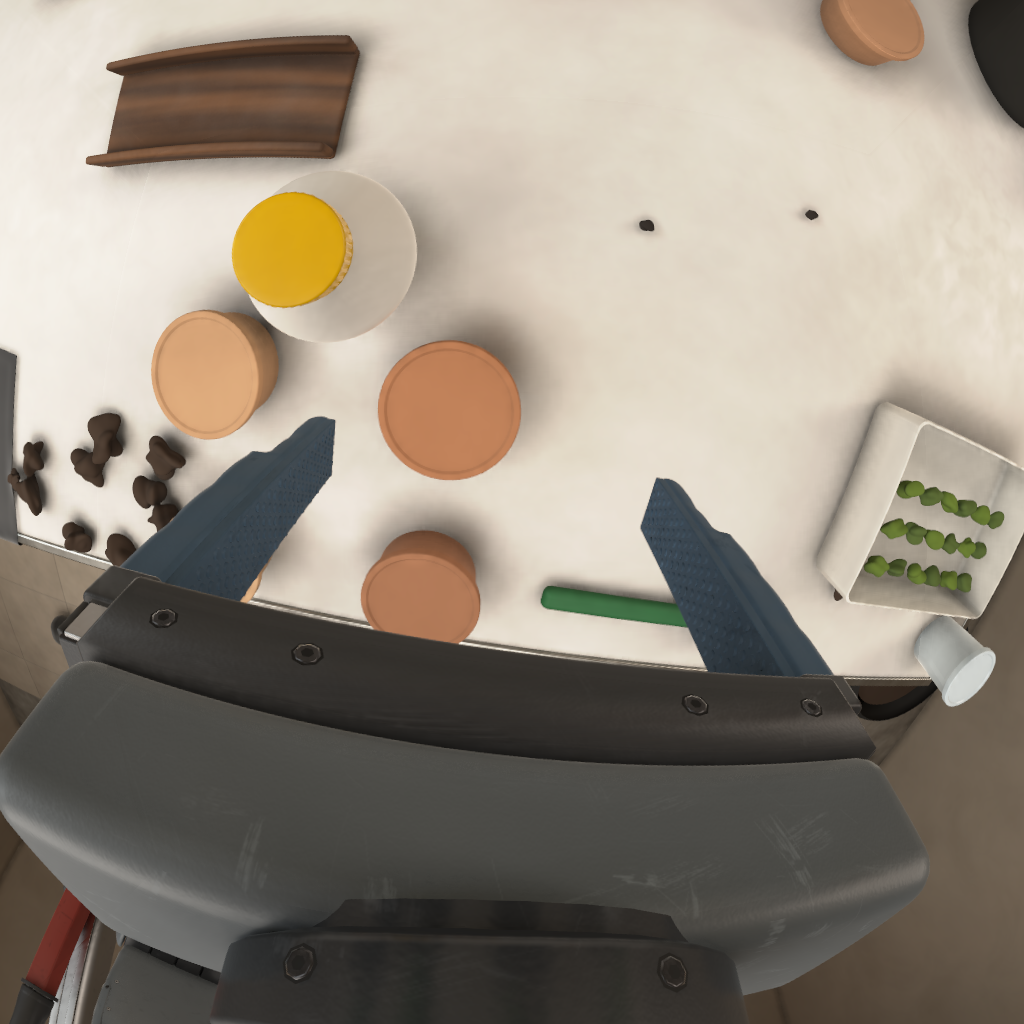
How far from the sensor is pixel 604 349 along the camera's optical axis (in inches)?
16.12

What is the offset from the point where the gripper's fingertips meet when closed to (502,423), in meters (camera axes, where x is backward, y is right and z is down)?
(-0.171, 0.000, -0.049)

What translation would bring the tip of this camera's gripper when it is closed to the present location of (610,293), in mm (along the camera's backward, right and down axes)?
(-182, 85, -158)

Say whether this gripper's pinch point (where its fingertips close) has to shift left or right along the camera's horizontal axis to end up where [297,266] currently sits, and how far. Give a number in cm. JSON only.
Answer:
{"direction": "left", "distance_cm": 5.9}

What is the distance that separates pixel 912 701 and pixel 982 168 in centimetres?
171.0

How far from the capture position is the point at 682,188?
0.35 metres

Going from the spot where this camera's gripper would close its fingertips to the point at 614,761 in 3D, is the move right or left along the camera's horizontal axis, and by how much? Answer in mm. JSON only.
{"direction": "right", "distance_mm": 21}

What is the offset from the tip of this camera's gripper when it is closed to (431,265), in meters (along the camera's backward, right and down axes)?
(-0.171, -0.055, -0.177)

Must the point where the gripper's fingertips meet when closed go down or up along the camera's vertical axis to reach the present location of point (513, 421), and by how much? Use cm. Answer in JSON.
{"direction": "up", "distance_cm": 5.0}

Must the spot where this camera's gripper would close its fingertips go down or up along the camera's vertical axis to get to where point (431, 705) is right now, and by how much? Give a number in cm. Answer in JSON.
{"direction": "down", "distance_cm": 4.0}

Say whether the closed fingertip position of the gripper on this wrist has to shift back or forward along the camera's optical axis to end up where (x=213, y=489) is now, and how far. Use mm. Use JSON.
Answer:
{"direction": "back", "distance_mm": 82}

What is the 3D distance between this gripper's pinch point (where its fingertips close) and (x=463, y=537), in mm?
277

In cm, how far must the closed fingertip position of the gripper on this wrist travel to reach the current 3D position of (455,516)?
26.7

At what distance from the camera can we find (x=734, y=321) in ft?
1.30

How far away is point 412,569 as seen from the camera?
42.9 centimetres

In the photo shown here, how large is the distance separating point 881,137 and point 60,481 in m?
0.92

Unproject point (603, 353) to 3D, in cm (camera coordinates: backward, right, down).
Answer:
(-41.1, 7.4, -12.8)

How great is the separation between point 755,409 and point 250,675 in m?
0.46

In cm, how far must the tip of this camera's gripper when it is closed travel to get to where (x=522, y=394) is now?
23.2

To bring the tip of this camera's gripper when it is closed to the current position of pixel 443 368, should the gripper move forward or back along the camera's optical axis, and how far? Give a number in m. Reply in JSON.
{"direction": "forward", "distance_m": 0.153}
